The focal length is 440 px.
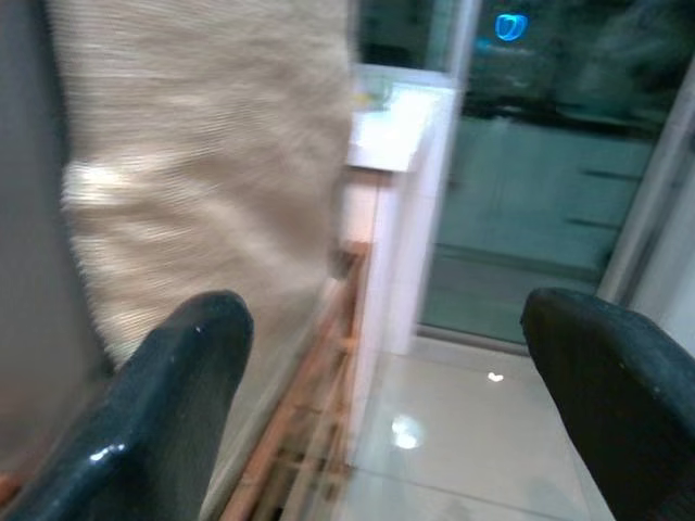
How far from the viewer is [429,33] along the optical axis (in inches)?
42.51

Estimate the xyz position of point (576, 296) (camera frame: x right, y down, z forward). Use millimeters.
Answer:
(45, 7, 88)

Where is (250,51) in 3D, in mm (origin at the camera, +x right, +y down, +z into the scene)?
(-52, -106, 224)

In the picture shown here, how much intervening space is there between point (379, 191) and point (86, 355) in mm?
553

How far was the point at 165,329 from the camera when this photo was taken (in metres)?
0.077

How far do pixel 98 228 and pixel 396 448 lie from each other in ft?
3.233

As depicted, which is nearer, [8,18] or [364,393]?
[8,18]

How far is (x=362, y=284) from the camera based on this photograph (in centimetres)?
72.4

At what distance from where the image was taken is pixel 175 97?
7.60 inches

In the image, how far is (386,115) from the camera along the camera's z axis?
0.933 metres

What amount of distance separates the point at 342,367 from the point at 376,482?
1.193 feet

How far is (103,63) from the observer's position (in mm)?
173

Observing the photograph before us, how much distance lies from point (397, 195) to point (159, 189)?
0.551 m

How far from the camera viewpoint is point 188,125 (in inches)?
7.89

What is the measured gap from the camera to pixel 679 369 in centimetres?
6.5

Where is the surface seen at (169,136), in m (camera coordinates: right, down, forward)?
(-0.081, -0.055, 0.196)

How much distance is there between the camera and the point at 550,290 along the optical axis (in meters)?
0.096

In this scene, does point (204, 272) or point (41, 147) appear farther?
point (204, 272)

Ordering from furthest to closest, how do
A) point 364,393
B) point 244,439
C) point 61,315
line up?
1. point 364,393
2. point 244,439
3. point 61,315

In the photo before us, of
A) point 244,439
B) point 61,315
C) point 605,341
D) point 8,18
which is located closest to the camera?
point 605,341

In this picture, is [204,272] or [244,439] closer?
[204,272]

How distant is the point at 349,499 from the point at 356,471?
6.5cm

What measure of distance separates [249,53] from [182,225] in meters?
0.094
